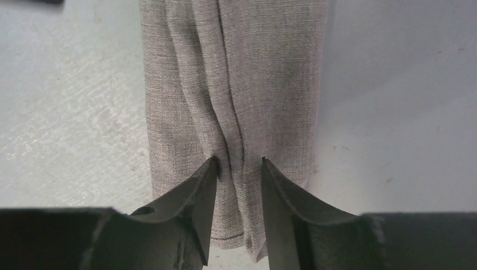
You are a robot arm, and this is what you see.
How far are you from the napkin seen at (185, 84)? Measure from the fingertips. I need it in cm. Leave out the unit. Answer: 5.5
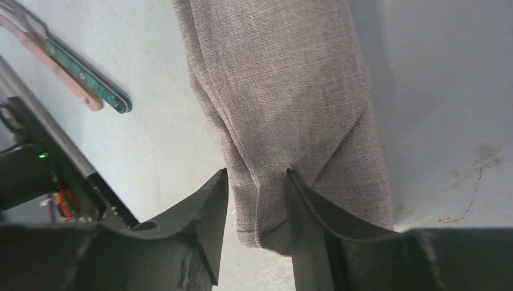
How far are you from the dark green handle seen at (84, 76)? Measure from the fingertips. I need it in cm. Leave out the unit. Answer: 18.7
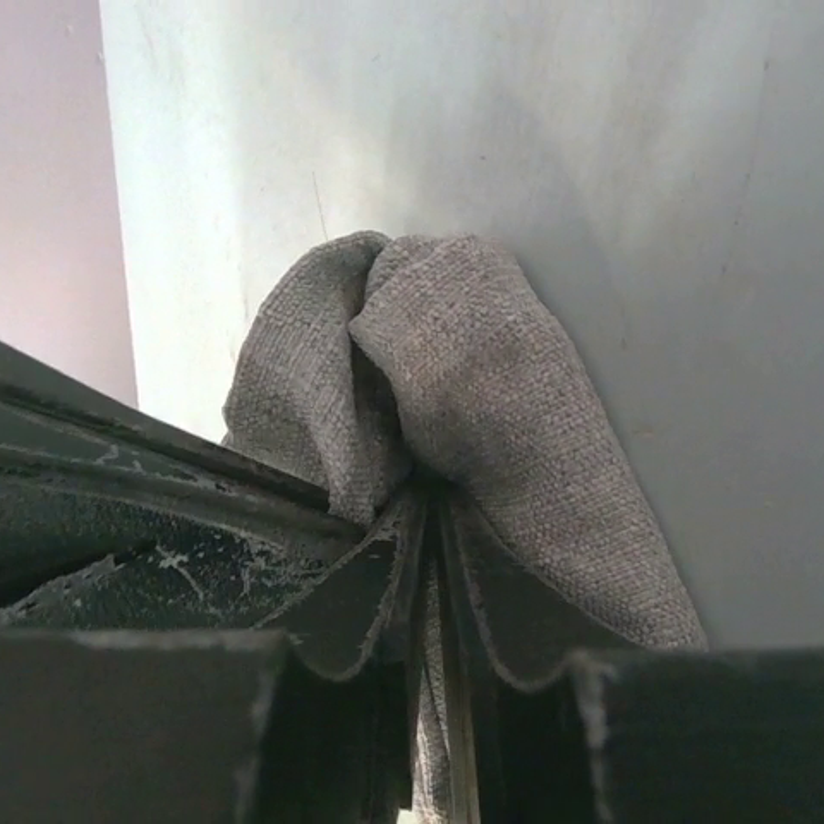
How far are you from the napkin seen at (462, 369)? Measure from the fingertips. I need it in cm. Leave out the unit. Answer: 3.9
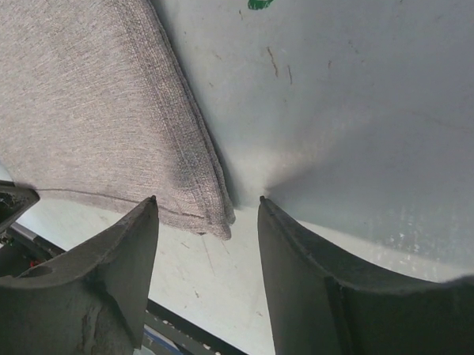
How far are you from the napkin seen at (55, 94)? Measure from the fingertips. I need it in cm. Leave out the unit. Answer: 11.4
